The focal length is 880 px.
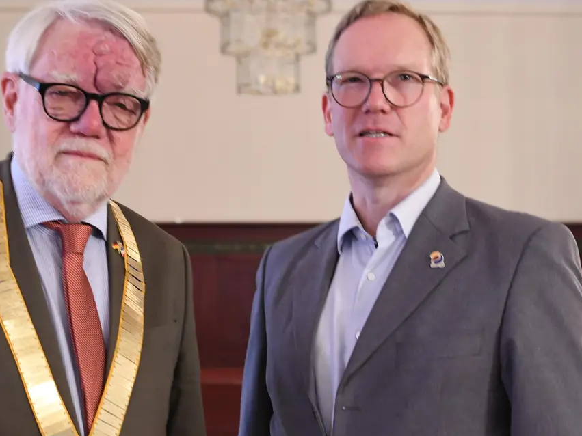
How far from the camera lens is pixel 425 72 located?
1.67m

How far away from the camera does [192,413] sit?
183 cm

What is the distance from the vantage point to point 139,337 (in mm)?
1682

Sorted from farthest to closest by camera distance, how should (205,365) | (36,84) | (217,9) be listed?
1. (205,365)
2. (217,9)
3. (36,84)

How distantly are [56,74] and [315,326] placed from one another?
69 cm

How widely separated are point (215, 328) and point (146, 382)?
6.18 metres

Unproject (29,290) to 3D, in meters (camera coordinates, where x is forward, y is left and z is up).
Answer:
(1.57, 0.47, -0.13)

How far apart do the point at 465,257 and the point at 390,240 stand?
0.50 feet

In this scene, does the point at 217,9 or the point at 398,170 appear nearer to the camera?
the point at 398,170

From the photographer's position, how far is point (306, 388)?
1665mm

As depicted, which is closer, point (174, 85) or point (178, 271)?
point (178, 271)

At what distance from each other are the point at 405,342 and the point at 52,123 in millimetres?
765

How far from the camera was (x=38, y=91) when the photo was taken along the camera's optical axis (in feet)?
5.29

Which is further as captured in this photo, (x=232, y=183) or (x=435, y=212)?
(x=232, y=183)

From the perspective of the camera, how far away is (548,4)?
9027 mm

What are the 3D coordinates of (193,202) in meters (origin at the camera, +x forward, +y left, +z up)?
(8.76, 0.98, 0.15)

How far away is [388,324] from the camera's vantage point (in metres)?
1.58

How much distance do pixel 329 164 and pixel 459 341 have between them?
7355mm

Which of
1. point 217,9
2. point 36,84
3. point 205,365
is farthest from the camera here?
point 205,365

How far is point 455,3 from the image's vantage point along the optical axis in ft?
29.2

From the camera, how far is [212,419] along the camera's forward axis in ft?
20.6

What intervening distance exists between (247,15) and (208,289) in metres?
2.80

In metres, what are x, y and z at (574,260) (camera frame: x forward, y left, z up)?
(1.62, -0.51, -0.08)
